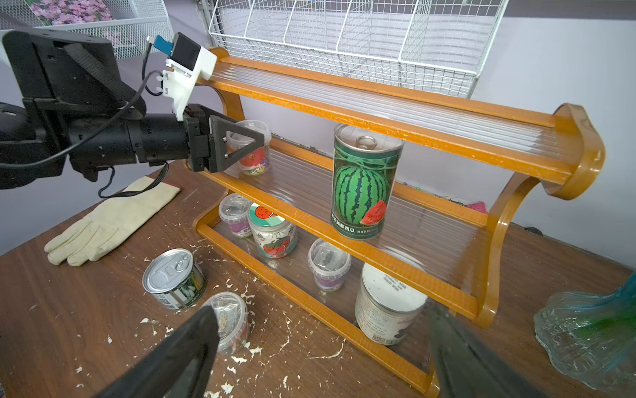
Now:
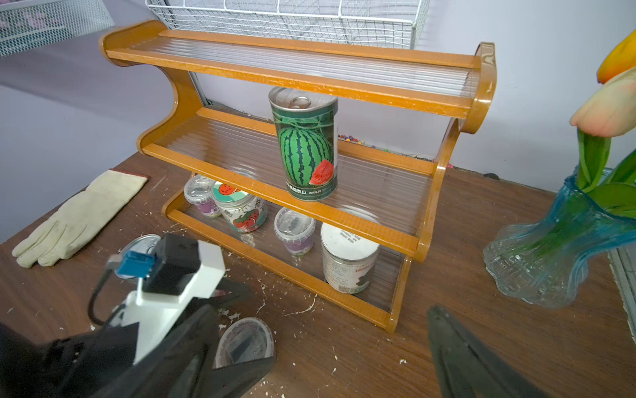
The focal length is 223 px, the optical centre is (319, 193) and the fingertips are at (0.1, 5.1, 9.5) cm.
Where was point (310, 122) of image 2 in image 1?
[377, 163]
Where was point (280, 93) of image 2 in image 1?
[343, 130]
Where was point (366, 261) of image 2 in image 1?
[412, 314]
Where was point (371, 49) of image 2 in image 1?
[438, 96]
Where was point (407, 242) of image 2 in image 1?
[466, 302]
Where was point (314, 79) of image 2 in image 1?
[386, 122]
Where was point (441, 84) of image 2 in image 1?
[523, 142]
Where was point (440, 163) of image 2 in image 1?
[501, 218]
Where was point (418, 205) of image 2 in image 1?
[473, 259]
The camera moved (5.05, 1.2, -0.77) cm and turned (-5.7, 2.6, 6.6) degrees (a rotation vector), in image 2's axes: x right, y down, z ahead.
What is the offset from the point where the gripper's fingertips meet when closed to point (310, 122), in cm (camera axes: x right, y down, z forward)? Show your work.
Match in image 1: (377, 163)
Lens distortion: small
Without the rotation = (377, 163) rotated by (5.7, -2.6, -6.6) degrees = (362, 135)
Parallax in x = 362 - 310 = 52 px
Pixels from centre = 362 - 319 = 43 px
Depth = (focal length * move right - pixels from centre * move ahead) / parallax = (223 * 5.05 - 43 * (-0.77)) / 52 = (1126.15 - (-33.11)) / 52 = 1159.26 / 52 = 22.3 cm
Right of the camera: about -0.9 cm
Down from the camera: about -6.6 cm
Offset = (right, down, depth) - fingertips = (-0.9, -6.6, 22.3) - (0.1, 5.1, 9.5) = (-1.0, -11.7, 12.8) cm
Is that point where the fingertips would close? no
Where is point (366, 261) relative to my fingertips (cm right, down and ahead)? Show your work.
Match in image 1: (412, 314)
Lens distortion: small
Without the rotation = (412, 314) rotated by (5.7, -2.6, -6.6) degrees = (408, 275)
Parallax in x = 408 - 366 = 42 px
Pixels from centre = 408 - 319 = 89 px
Depth = (focal length * move right - pixels from centre * move ahead) / parallax = (223 * 5.05 - 89 * (-0.77)) / 42 = (1126.15 - (-68.53)) / 42 = 1194.68 / 42 = 28.4 cm
Right of the camera: about 6.1 cm
Down from the camera: about 8.1 cm
Offset = (right, down, depth) - fingertips = (6.1, 8.1, 28.4) - (0.1, 5.1, 9.5) = (6.0, 3.0, 18.9) cm
Is that point where the fingertips would close? no
